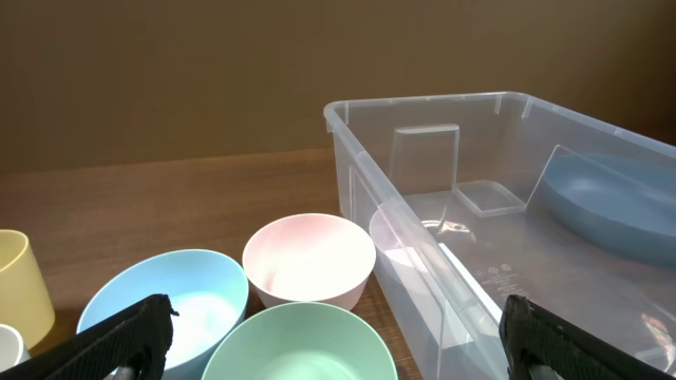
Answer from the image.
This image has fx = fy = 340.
axial distance tip to the light blue bowl at <195, 274> - 0.176 metres
the pale pink cup horizontal side vs hand - left
the pale pink cup forward distance from tips along the gripper's pointing direction - 0.220 metres
